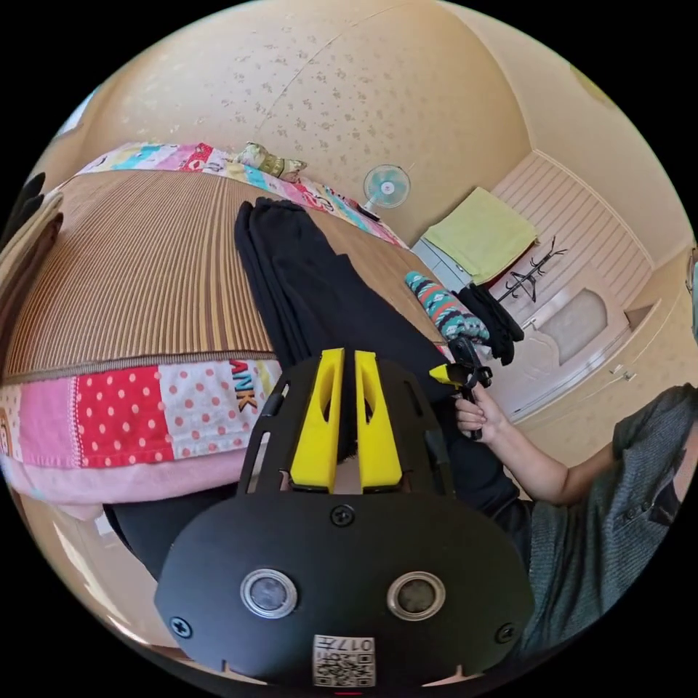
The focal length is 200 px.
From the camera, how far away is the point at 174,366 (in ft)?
0.633

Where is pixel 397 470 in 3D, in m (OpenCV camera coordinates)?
(0.016, 0.039, 0.064)

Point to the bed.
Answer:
[138,262]

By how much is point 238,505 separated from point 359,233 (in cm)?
124.8

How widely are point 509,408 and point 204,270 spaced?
3096 mm

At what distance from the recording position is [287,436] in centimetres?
7.3

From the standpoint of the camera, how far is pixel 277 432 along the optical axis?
0.244 ft

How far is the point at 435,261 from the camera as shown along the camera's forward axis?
7.526 ft

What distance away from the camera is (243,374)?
0.823 ft

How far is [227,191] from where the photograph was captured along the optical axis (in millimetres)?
523

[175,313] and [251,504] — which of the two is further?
[175,313]

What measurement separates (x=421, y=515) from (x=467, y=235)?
2854 millimetres

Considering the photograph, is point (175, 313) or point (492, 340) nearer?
point (175, 313)

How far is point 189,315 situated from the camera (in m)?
0.236

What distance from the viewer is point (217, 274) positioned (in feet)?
1.013

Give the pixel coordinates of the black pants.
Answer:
(319, 305)

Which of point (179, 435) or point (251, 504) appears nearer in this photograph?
point (251, 504)

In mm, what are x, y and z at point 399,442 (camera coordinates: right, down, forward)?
(18, 33, 73)
